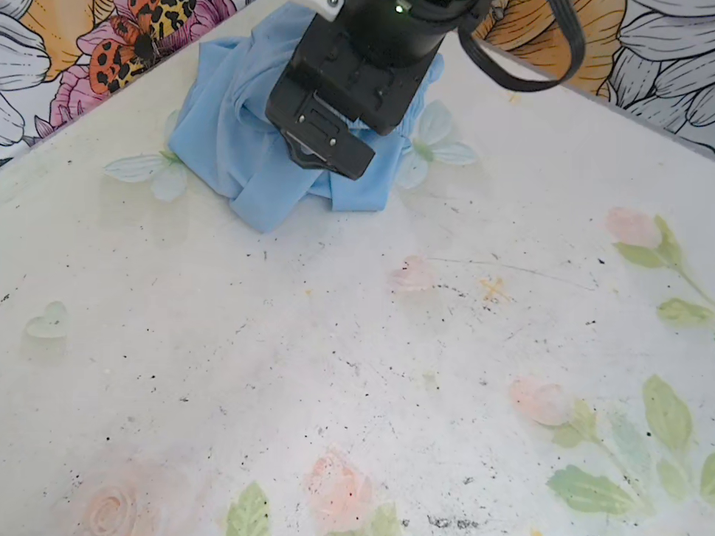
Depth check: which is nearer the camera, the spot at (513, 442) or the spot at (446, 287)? spot at (513, 442)
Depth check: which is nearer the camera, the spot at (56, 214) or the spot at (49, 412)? spot at (49, 412)
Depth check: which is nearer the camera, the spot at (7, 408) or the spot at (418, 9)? spot at (418, 9)
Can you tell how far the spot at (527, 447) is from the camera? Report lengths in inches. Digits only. 13.8
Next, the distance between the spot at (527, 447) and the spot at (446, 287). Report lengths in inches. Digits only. 5.1
